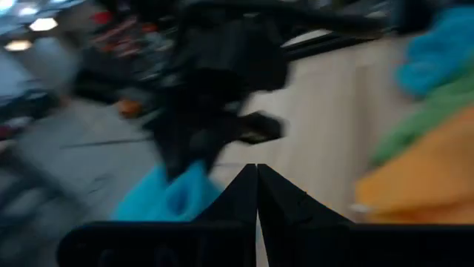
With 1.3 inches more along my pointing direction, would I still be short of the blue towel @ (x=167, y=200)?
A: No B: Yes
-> B: Yes
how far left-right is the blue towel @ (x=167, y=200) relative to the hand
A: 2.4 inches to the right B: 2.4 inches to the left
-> B: 2.4 inches to the left
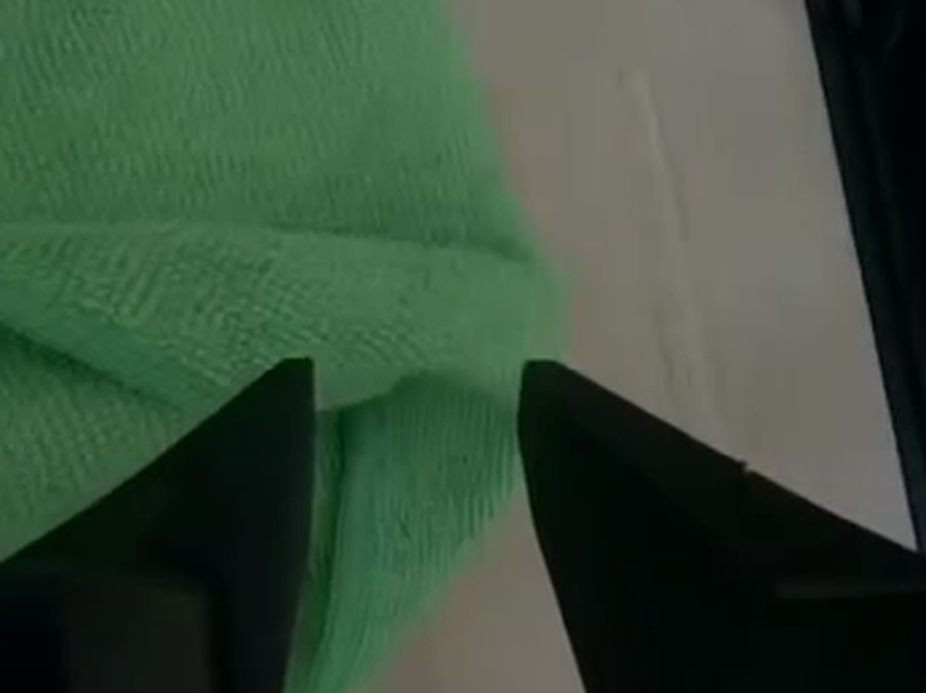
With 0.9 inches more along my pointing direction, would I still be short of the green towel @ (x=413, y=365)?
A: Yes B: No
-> A: Yes
